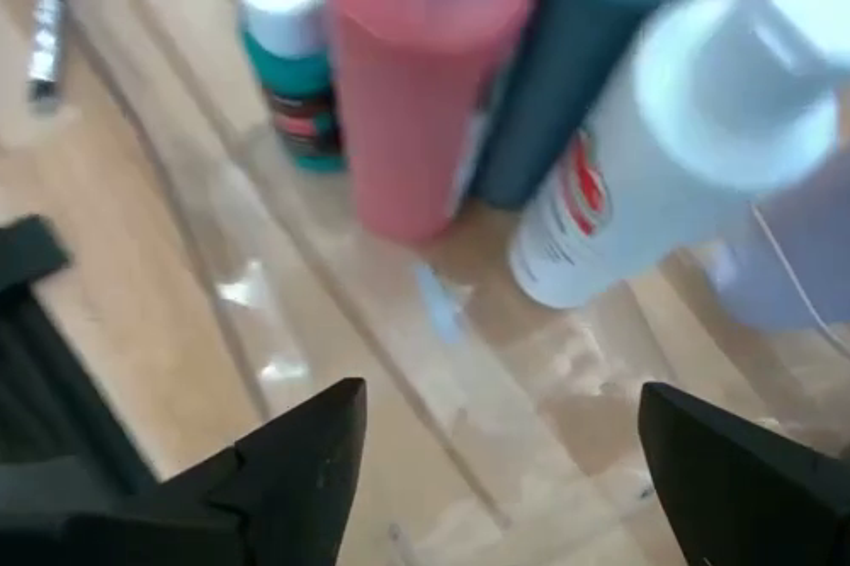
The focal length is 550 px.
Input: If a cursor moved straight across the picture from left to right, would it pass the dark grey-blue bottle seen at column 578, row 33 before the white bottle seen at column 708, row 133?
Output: Yes.
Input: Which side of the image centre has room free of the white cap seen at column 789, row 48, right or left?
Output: Left.
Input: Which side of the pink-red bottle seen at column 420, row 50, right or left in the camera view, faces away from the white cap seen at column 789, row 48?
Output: Left.
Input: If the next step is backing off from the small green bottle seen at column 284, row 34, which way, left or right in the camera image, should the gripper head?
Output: Right.
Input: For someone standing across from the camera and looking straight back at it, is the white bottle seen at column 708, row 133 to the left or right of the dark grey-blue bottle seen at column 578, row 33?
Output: Left.
